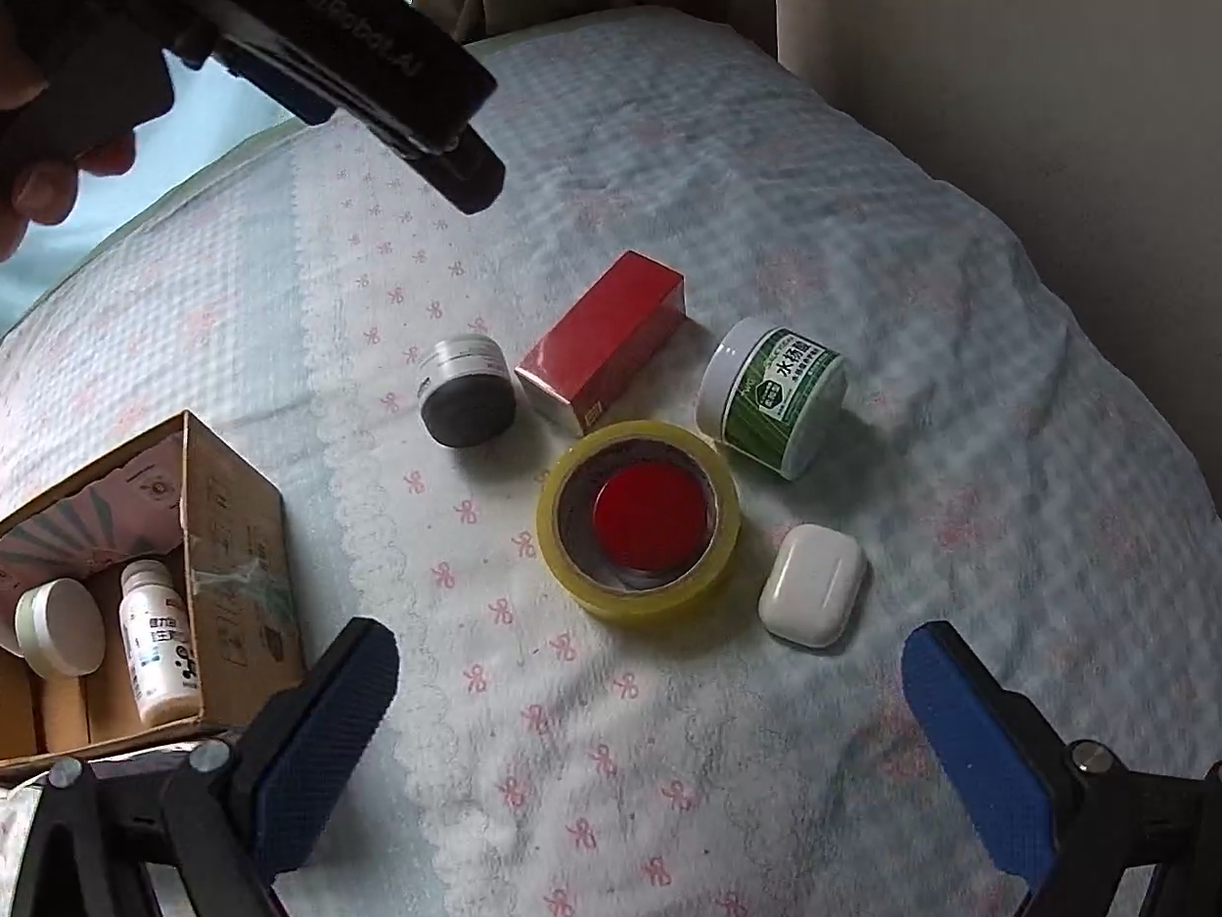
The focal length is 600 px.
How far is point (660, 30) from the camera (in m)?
0.57
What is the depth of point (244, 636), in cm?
23.5
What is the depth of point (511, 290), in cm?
39.1
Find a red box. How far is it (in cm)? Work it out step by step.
Pixel: (597, 347)
Endpoints: (569, 309), (639, 368)
Span in the image = √((639 − 569)² + (368 − 309)²) = 92 px
True span ≈ 5.2 cm
Depth = focal length × true span ÷ span in the image = 600 × 5.2 ÷ 92 = 33.9 cm
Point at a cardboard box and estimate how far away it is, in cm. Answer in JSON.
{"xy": [173, 492], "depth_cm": 28.3}
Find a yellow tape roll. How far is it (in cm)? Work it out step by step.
Pixel: (559, 515)
Endpoints: (545, 562), (732, 478)
Span in the image = √((732 − 545)² + (562 − 478)²) = 205 px
True span ≈ 9.5 cm
Depth = focal length × true span ÷ span in the image = 600 × 9.5 ÷ 205 = 27.8 cm
